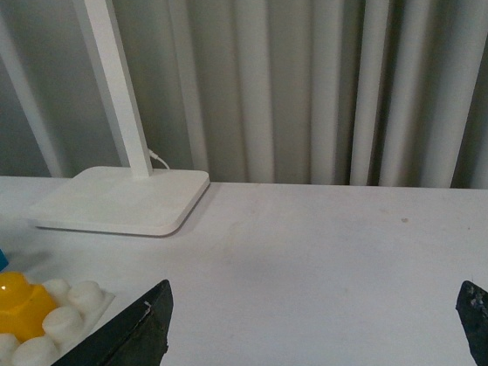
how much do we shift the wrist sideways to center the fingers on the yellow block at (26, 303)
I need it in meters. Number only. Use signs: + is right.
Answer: -0.199
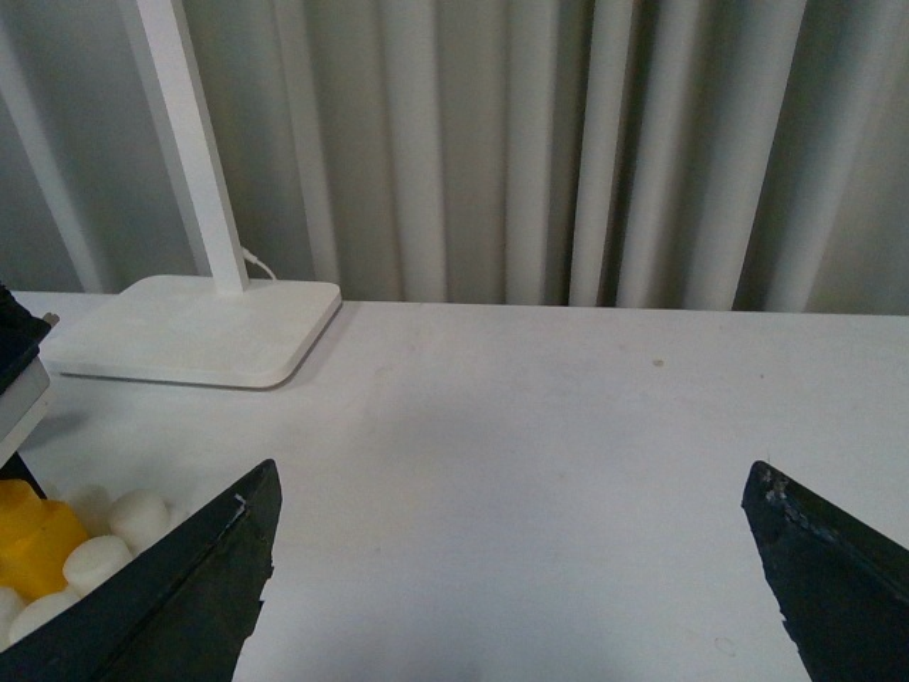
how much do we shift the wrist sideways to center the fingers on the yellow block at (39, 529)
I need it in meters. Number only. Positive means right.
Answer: -0.200
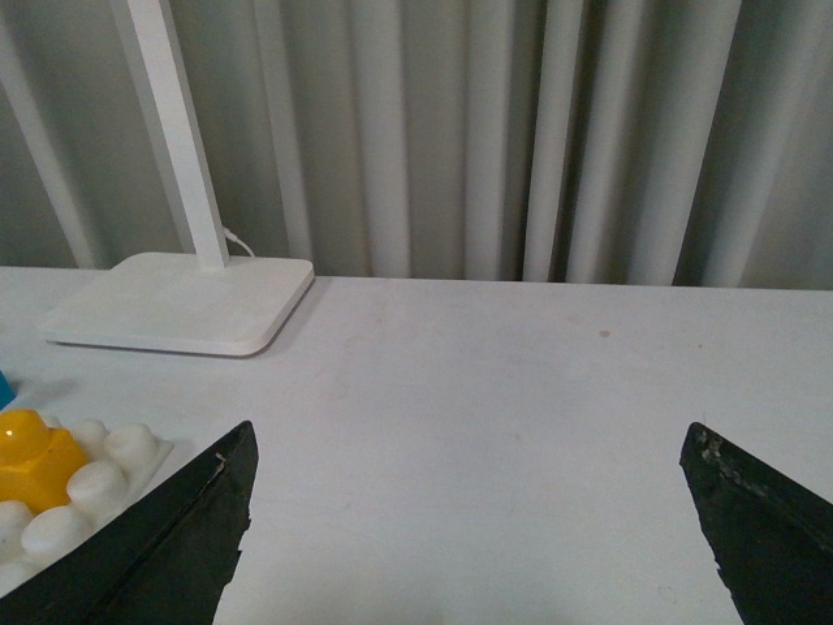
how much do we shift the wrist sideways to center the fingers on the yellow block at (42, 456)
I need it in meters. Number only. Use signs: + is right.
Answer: -0.198
